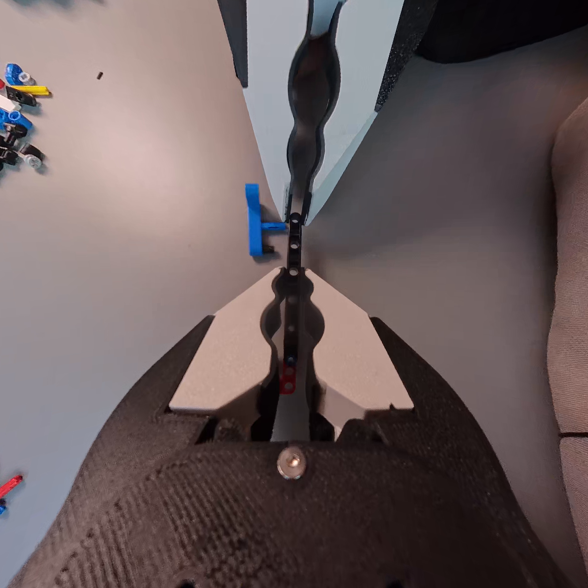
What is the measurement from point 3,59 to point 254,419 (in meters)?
0.308

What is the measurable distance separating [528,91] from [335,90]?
0.604 ft

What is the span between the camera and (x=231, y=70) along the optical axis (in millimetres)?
184

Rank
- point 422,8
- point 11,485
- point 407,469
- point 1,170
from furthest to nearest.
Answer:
point 1,170, point 11,485, point 422,8, point 407,469

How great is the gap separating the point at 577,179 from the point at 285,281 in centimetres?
19.8

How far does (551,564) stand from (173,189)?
0.214 m

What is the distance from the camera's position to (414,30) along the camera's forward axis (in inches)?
4.06

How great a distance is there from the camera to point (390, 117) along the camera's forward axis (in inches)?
7.13

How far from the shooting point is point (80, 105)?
0.176m

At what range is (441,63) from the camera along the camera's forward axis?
189 mm

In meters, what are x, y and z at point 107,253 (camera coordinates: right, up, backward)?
(-0.122, 0.027, -0.161)

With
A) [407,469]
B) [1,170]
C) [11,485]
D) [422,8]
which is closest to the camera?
[407,469]

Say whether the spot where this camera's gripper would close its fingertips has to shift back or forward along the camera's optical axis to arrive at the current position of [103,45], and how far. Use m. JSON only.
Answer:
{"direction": "forward", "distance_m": 0.032}

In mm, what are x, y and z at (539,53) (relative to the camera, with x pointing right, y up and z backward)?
(191, 187, -192)

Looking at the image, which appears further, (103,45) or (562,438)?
(103,45)

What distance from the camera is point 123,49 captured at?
184 mm

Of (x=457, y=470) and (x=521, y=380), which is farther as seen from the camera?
(x=521, y=380)

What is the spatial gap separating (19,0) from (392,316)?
363mm

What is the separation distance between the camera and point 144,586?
0.036 metres

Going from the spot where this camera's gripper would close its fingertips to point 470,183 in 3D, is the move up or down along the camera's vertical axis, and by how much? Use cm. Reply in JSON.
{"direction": "up", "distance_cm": 6.3}

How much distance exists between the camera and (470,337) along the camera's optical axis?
15.8 cm

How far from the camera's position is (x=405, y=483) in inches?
1.86

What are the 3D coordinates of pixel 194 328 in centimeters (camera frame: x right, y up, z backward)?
(-3.6, -1.3, -9.0)

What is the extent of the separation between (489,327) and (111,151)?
0.923 feet

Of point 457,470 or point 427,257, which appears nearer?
point 457,470

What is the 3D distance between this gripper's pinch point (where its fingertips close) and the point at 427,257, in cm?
9.1

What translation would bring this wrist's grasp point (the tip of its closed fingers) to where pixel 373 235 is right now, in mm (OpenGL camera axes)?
(54, 25, -15)
